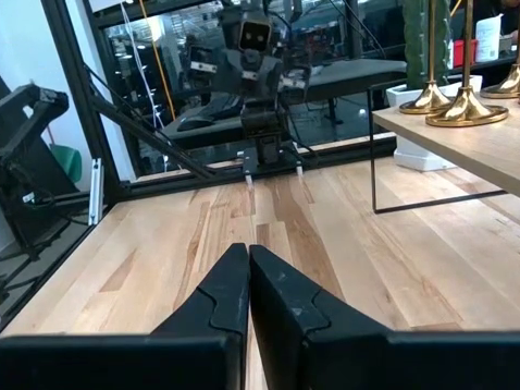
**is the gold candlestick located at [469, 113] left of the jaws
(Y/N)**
N.

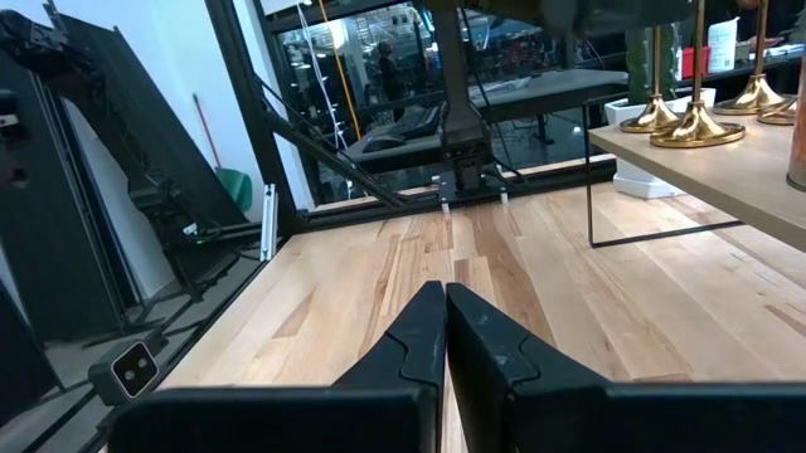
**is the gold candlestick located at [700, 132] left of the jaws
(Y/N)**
N.

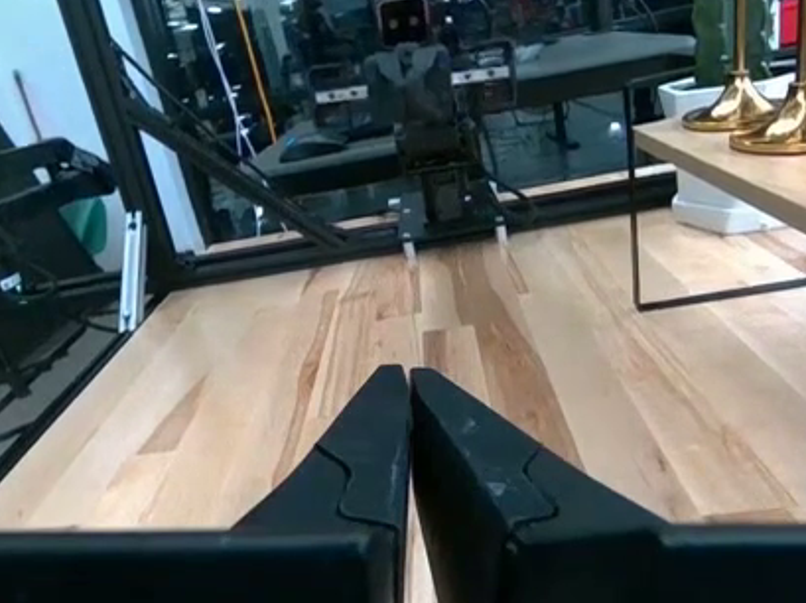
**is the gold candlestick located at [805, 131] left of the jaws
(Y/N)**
N.

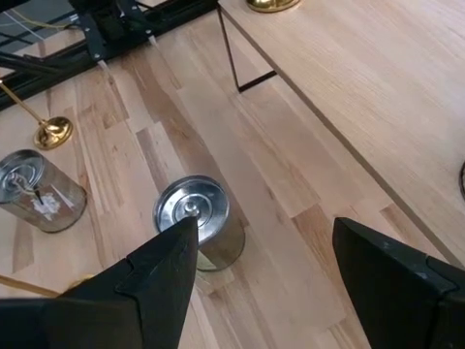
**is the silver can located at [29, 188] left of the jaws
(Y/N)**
Y.

